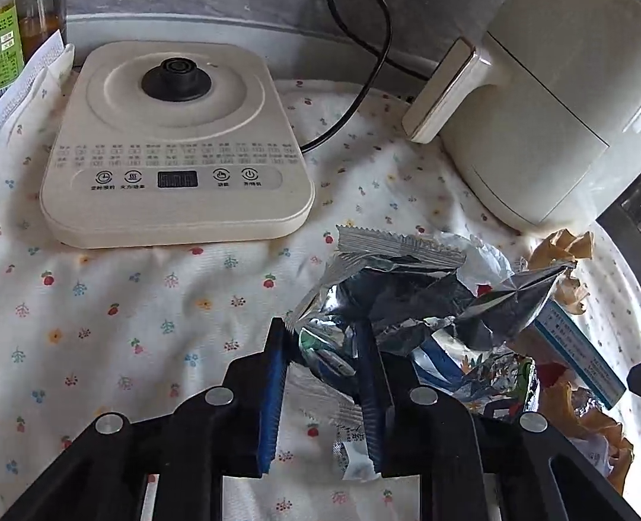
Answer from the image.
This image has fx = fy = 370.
Operator: Depth-wise, which is further back, pixel (368,49) or pixel (230,278)?
Robot: pixel (368,49)
Operator: Is pixel (624,324) less than 9 inches away from where the picture was taken?
Robot: no
Operator: 30 inches — is pixel (365,5) closer than that to the camera?
Robot: yes
Operator: Order pixel (203,407) and pixel (239,329) by distance to the camera: which is closest?
Robot: pixel (203,407)
Operator: how far pixel (553,248) from pixel (239,329)
I need it in inches. Round it.
Robot: 11 inches
Operator: Where along the depth axis is pixel (553,248), counting from the camera (inches)? Round it.
Robot: 11 inches
